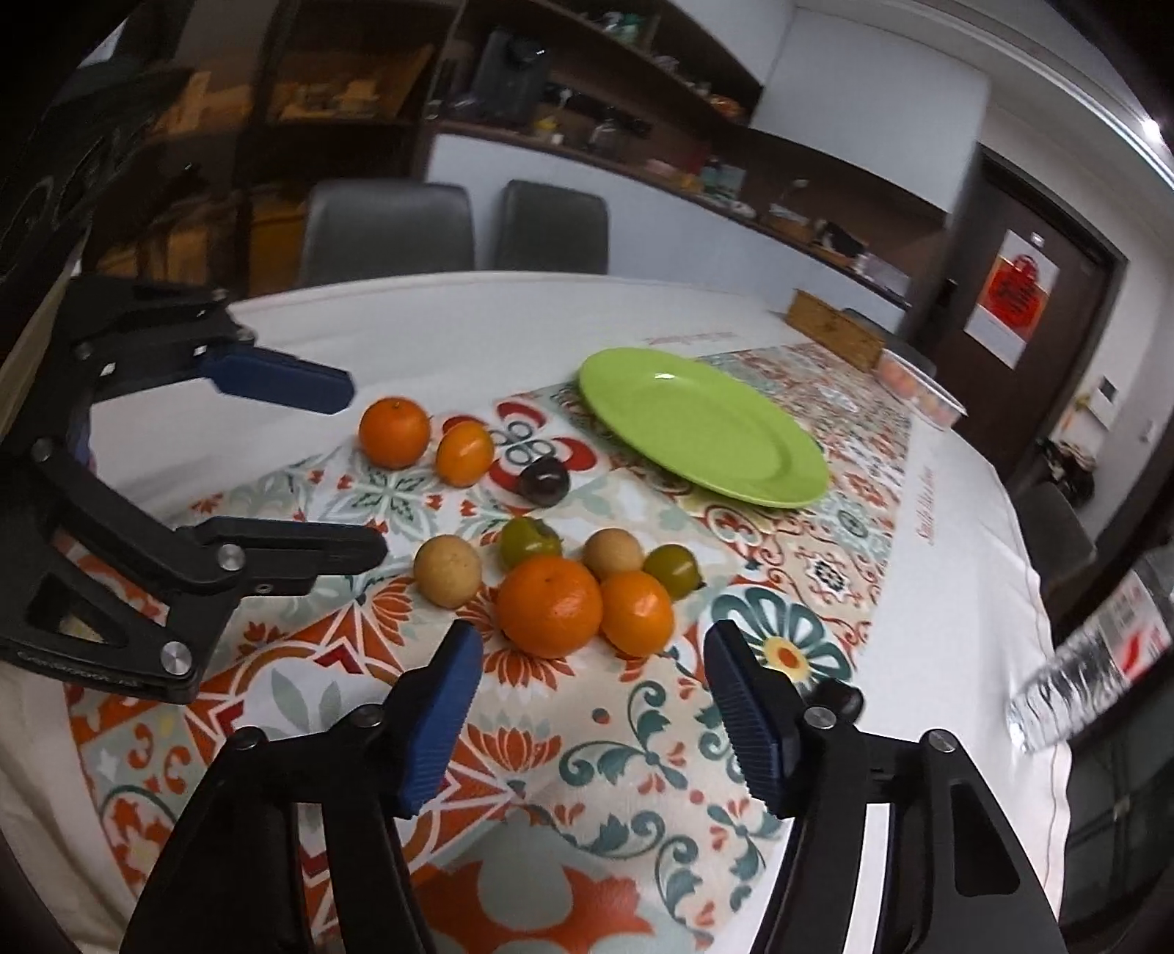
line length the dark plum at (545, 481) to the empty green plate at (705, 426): 18.6 cm.
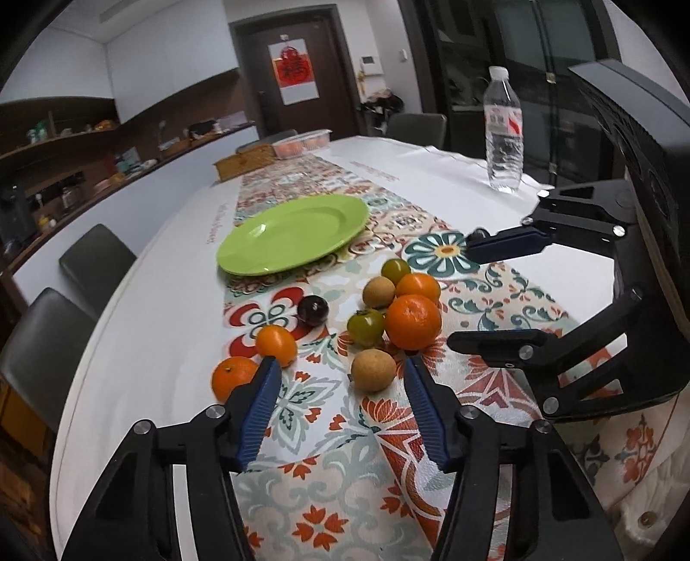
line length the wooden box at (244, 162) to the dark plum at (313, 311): 101.7 cm.
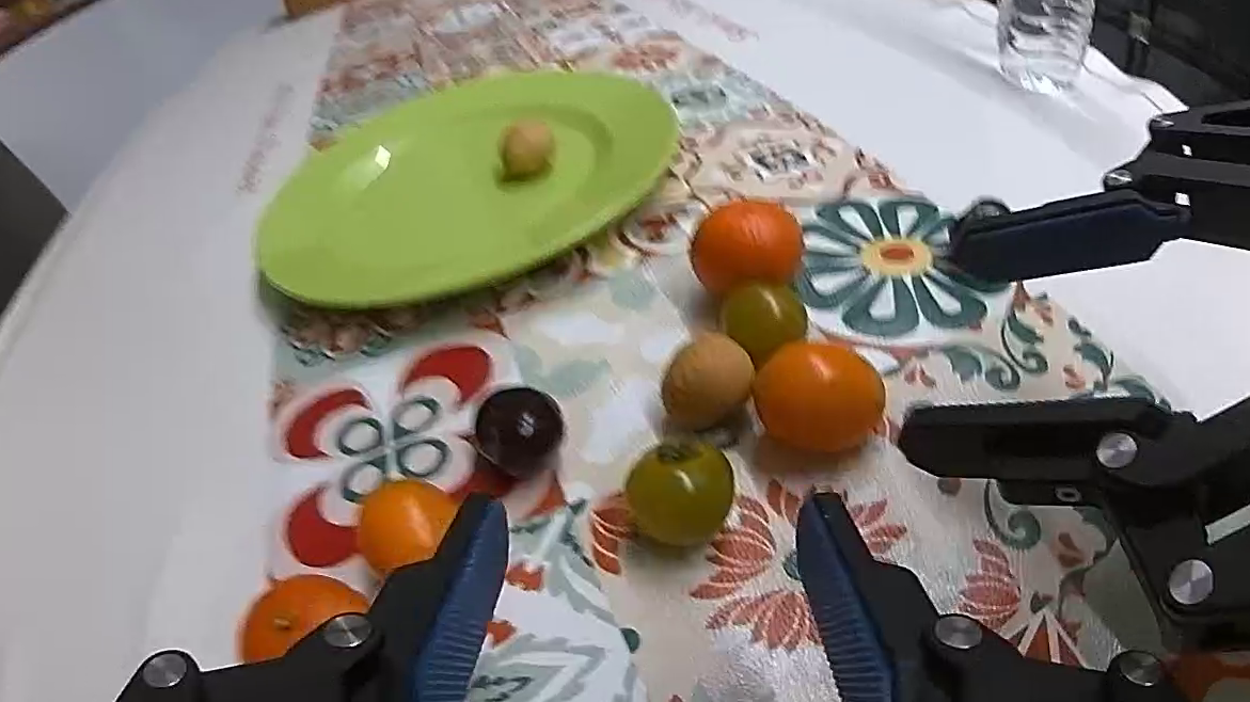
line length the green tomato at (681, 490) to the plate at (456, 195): 21.4 cm.
